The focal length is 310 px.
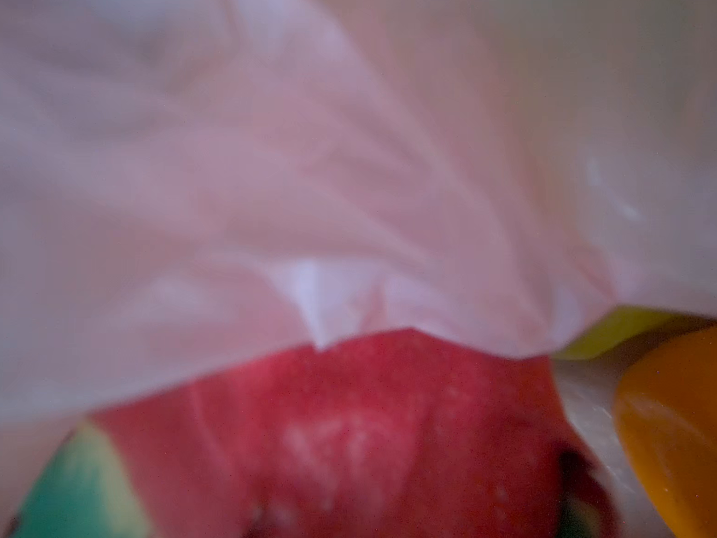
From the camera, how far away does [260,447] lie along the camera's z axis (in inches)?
3.14

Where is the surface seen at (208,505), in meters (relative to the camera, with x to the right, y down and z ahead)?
(-0.032, 0.047, 0.065)

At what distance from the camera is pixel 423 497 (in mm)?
78

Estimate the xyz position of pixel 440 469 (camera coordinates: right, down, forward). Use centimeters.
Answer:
(2.0, 4.6, 7.8)

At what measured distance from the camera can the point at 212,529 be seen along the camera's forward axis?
0.07m

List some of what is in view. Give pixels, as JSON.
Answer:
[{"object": "fruit", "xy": [354, 434]}]

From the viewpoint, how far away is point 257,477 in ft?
0.25

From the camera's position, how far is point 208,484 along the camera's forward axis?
6.9 cm

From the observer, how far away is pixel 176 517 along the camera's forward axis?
7.0cm

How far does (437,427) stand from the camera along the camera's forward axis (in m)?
0.08

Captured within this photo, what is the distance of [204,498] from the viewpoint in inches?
2.57
